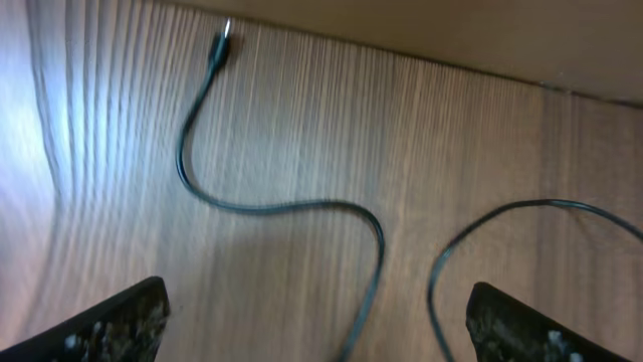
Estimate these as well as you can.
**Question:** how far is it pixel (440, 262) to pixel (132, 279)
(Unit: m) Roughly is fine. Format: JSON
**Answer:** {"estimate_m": 0.18}

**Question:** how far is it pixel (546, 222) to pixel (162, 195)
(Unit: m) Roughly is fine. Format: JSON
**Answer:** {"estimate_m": 0.24}

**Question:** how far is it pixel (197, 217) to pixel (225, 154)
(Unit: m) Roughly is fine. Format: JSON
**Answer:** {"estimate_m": 0.04}

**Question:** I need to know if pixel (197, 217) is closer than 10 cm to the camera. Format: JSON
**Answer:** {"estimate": false}

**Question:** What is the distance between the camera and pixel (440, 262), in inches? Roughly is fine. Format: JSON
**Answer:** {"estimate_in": 8}

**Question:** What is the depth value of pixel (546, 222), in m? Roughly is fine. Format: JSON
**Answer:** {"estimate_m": 0.21}

